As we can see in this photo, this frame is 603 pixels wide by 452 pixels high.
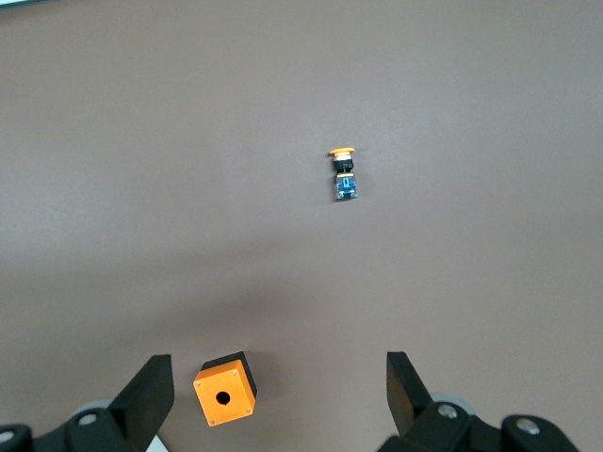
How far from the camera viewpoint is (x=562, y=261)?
1.951 ft

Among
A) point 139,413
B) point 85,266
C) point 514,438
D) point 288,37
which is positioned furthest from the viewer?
point 85,266

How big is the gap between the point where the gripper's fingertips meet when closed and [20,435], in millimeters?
93

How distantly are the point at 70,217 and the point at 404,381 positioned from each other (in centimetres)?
62.5

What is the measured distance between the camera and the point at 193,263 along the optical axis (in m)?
0.595

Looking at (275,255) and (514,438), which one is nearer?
(514,438)

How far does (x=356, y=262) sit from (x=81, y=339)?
1.570 ft

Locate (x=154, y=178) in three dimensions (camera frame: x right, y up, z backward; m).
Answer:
(-0.239, 0.079, -0.581)

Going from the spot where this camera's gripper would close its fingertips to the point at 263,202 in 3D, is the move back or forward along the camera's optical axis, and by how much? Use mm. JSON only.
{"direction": "forward", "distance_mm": 421}

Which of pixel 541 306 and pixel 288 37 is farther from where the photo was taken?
pixel 541 306

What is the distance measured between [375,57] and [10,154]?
1.959ft

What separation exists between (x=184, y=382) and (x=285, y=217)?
13.06 inches

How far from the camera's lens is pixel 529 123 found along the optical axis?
1.877ft

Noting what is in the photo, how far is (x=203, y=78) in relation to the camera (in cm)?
56.5

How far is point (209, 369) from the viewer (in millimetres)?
582

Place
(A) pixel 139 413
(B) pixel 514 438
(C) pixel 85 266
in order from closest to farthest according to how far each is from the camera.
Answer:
(B) pixel 514 438 < (A) pixel 139 413 < (C) pixel 85 266

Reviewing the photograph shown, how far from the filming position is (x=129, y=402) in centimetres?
11.4

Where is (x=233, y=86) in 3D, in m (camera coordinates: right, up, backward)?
(-0.110, 0.220, -0.566)

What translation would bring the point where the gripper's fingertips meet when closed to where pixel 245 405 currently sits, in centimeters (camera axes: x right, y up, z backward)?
(-7.8, -21.3, -39.1)

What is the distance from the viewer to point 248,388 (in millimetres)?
572

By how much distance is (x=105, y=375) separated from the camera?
0.614 meters

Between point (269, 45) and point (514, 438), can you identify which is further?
point (269, 45)

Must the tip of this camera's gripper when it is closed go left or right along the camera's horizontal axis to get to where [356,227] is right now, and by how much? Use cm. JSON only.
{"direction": "right", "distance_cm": 9.6}

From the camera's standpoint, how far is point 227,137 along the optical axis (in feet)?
1.886

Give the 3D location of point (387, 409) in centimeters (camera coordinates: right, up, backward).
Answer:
(14.4, -31.2, -62.2)

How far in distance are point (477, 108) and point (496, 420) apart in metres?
0.527

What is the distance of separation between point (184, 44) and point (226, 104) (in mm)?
111
